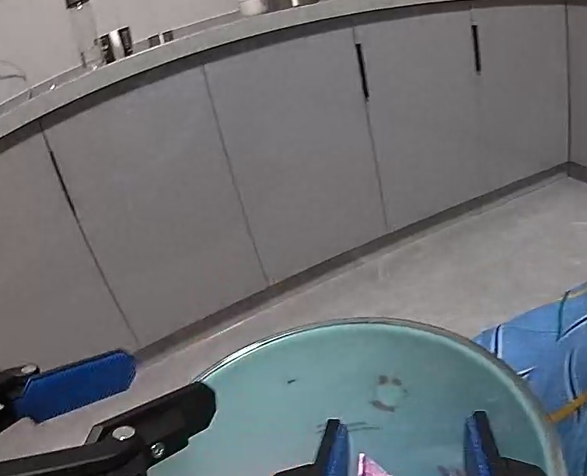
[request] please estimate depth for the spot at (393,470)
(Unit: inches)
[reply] The spot at (393,470) appears at a camera distance of 12.5 inches.
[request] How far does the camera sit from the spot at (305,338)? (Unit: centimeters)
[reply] From where the picture was taken, the spot at (305,338) is about 29.4 centimeters away.
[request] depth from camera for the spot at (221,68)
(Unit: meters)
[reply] The range from the camera to the spot at (221,68) is 1.078 meters.
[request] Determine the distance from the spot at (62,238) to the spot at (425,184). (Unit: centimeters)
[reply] A string stretched from the spot at (62,238) to the spot at (425,184) would measure 103.7 centimeters.
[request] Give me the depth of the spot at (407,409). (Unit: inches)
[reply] Along the camera's viewing axis, the spot at (407,409) is 11.6 inches out.
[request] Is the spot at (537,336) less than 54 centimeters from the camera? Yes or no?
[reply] Yes.
